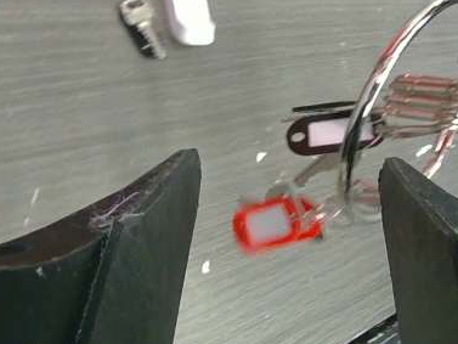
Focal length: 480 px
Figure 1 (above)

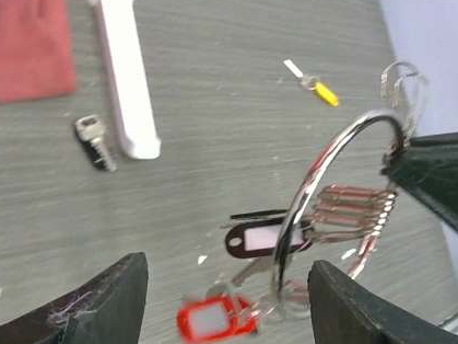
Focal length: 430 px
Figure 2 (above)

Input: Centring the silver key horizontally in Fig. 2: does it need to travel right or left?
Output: right
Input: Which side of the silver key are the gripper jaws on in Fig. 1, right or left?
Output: right
